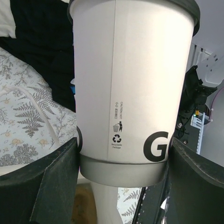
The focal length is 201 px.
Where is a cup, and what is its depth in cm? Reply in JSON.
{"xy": [131, 70], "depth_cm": 10.5}
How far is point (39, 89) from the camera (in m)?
0.54
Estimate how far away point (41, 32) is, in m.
0.51
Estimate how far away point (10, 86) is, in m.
0.53
